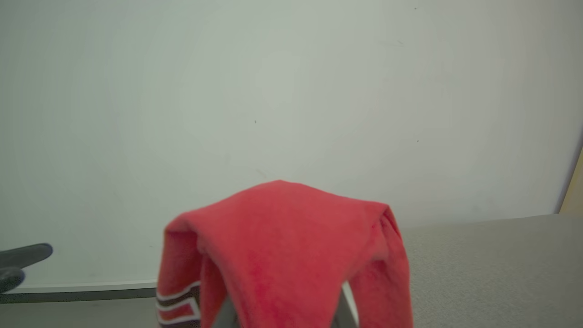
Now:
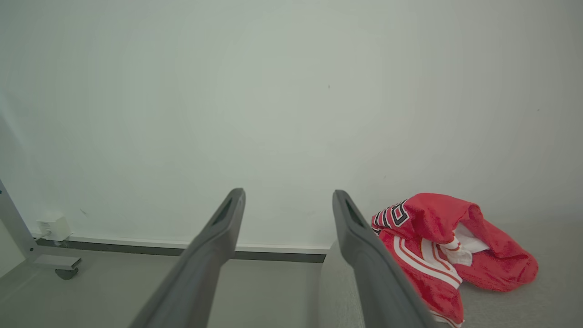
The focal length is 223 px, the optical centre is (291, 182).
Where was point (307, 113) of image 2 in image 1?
[235, 144]
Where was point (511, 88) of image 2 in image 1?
[393, 126]
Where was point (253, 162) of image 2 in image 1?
[183, 191]
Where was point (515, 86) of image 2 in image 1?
[396, 125]
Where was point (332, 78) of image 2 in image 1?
[256, 115]
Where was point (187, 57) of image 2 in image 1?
[115, 90]
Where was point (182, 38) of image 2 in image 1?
[110, 73]
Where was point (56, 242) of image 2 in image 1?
out of view
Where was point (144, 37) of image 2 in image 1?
[68, 69]
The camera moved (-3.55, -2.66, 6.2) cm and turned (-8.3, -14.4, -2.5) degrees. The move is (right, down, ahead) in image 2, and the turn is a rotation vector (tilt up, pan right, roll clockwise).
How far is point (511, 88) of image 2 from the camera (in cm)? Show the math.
In image 1: (393, 126)
Lens distortion: too large to triangulate
Estimated depth: about 52.2 cm
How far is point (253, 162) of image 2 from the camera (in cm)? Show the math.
In image 1: (183, 191)
Lens distortion: small
Without the rotation = (183, 191) rotated by (8.3, 14.4, 2.5) degrees = (246, 156)
Shift in x = 246 - 253 = -7 px, too small to triangulate
Estimated depth: about 66.7 cm
